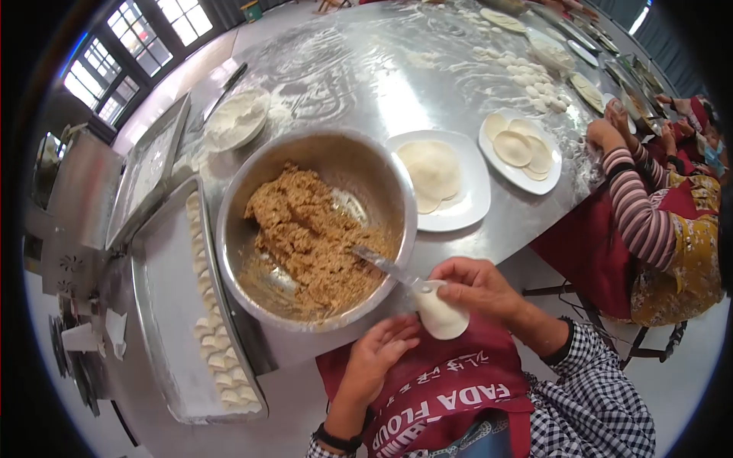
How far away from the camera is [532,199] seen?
1.153 feet

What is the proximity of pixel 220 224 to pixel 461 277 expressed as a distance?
34.1 centimetres

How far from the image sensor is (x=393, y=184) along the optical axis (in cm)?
30.1

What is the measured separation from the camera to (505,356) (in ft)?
1.087

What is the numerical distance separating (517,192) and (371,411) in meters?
0.451

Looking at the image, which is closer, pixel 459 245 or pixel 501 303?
pixel 501 303

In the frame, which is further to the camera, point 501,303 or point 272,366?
point 272,366

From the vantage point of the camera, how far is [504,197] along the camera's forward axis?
354 millimetres

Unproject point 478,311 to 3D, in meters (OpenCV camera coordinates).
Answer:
(0.108, 0.080, 0.233)

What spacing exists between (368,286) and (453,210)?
174mm

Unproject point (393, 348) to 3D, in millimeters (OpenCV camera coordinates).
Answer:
(14, 124, 243)

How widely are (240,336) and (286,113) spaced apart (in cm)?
44.3

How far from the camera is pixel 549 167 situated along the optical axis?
34.7 cm

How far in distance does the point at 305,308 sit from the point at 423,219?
21.1cm

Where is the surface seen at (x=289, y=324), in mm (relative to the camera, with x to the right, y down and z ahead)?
(-111, 104, 254)

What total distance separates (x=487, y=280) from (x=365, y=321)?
0.189 m

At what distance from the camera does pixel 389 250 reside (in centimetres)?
31.2

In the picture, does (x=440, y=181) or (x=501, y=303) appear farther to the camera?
(x=440, y=181)

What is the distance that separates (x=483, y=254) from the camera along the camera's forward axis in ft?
1.140

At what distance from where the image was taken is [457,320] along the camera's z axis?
249 mm

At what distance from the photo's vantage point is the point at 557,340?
218 millimetres
